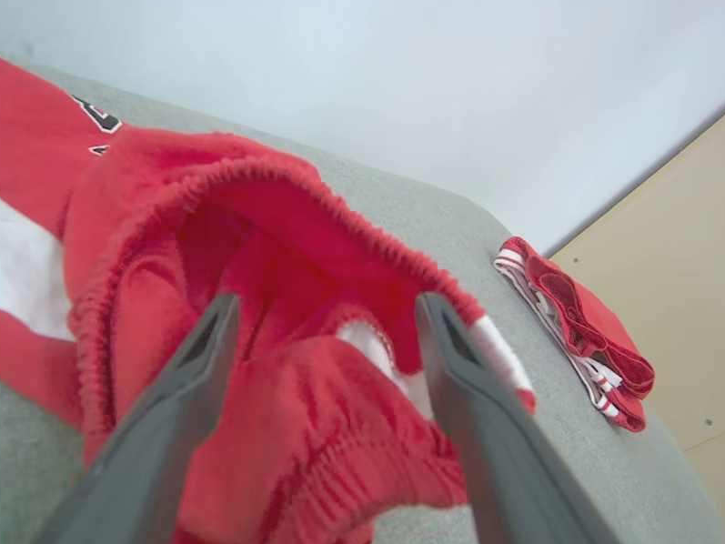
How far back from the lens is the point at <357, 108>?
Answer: About 23.1 inches
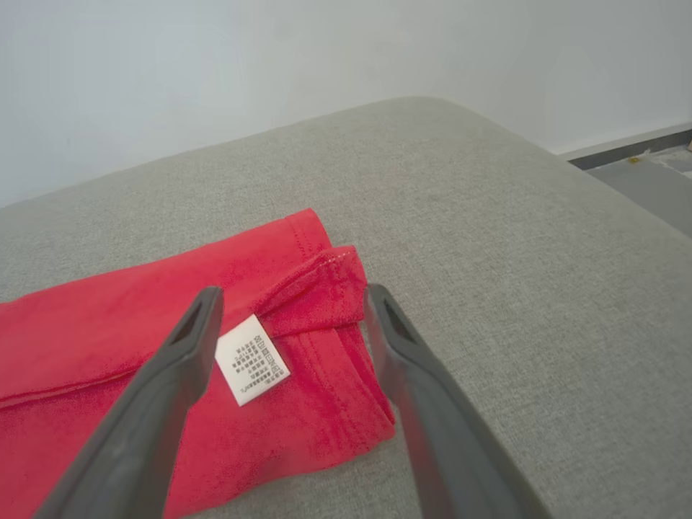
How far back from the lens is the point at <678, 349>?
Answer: About 6.5 inches
